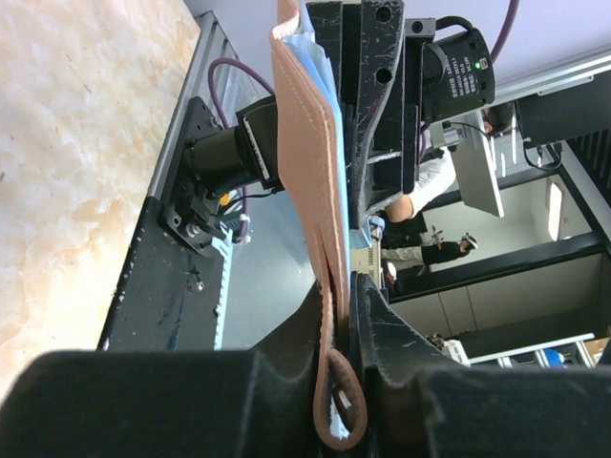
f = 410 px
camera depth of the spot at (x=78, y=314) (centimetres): 27.9
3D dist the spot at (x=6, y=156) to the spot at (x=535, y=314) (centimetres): 456.6
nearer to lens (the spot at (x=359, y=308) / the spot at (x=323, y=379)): spot at (x=323, y=379)
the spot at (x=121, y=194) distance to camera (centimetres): 34.8
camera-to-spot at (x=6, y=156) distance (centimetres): 26.2
